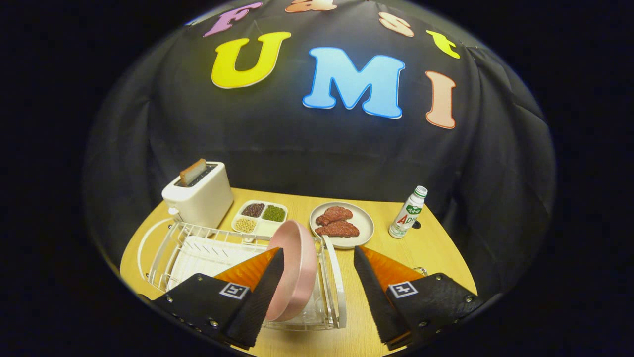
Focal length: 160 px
What's nearer the camera in this picture, the white toaster at pixel 200,196 or the small white bottle at pixel 407,213?
Answer:
the white toaster
What's nearer the camera in this picture, the bare wooden table at pixel 436,248 or the point at 386,103?
Answer:
the bare wooden table at pixel 436,248
What's nearer the camera in this picture, the point at 390,126 or the point at 353,178?
Answer:
the point at 390,126
What's nearer the camera in this picture, the point at 281,189 or the point at 361,89?
Answer:
the point at 361,89
What's the straight distance from the white toaster at pixel 200,196 over to the bare wooden table at pixel 436,248? No need to be exact. Say it as you would aloud.
Answer:
seventy-four centimetres
Let me know the depth of the point at 205,126. No need to be exact. Say it as you would aloud.
Answer:
forty-nine centimetres
